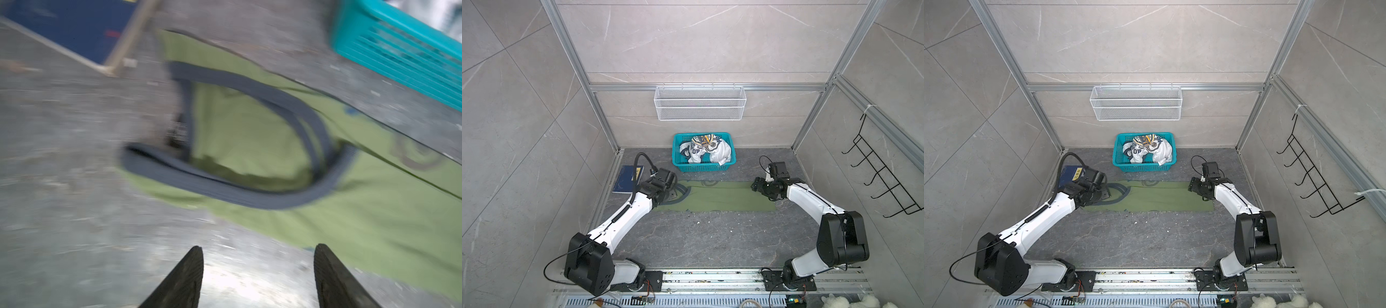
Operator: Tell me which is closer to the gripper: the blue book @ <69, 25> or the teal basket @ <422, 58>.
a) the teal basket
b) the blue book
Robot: a
